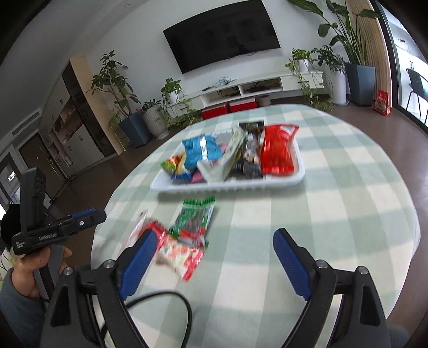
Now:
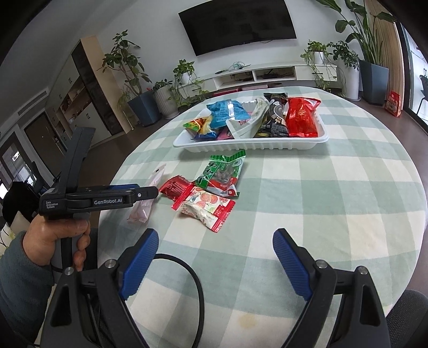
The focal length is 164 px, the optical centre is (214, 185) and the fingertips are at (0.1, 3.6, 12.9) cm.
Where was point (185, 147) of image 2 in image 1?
[161, 191]
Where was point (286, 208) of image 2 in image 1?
[253, 258]
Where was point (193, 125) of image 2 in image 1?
[168, 165]
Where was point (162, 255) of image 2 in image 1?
[145, 296]
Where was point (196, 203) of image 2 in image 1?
[167, 255]
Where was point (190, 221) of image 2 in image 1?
[165, 269]
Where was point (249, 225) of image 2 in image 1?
[215, 276]
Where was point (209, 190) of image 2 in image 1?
[180, 240]
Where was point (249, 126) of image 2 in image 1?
[220, 167]
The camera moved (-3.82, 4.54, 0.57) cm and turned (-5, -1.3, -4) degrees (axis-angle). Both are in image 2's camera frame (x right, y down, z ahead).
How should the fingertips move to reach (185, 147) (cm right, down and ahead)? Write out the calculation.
In image 1: (161, 191)
Lens distortion: small
Corrected for the turn = (161, 191) rotated by (5, 1.3, 4) degrees = (165, 173)
Shift in y = 173 − 147 = 26 px
Pixels from centre = 173 − 185 = -12 px
Depth = (focal length × move down − pixels from centre × move ahead) / shift = (164 × 4.54 − (-12) × 0.57) / 26 = (744.56 − (-6.84)) / 26 = 751.4 / 26 = 28.9 cm
Right of the camera ≈ -5.2 cm
Down from the camera ≈ -6.9 cm
From the fingertips = (right, down, depth) − fingertips = (-5.2, -6.9, 28.9) − (0.1, 3.6, 12.9) = (-5.3, -10.5, 16.0) cm
Between the fingers? no
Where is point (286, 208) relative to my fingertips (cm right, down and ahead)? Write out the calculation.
In image 1: (253, 258)
Lens distortion: too large to triangulate
Estimated depth ≈ 16.7 cm
Right of the camera ≈ 8.0 cm
Down from the camera ≈ 2.5 cm
From the fingertips = (right, down, depth) − fingertips = (8.0, 2.5, 16.7) − (0.1, 3.6, 12.9) = (7.9, -1.1, 3.8) cm
Between the fingers? no
